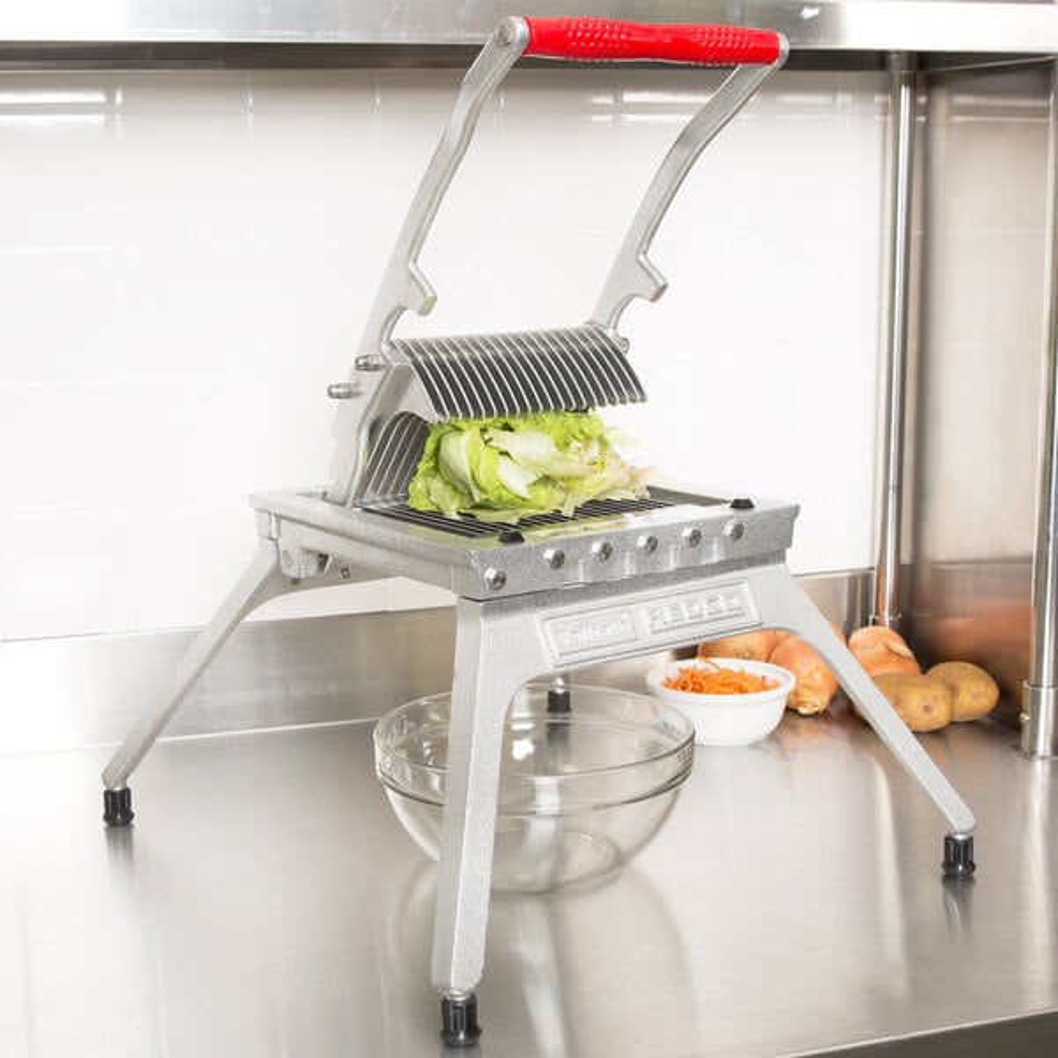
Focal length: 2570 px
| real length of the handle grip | 0.6 ft |
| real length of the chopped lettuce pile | 0.5 ft |
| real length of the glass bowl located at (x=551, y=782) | 0.7 ft |
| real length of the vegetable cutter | 2.3 ft |
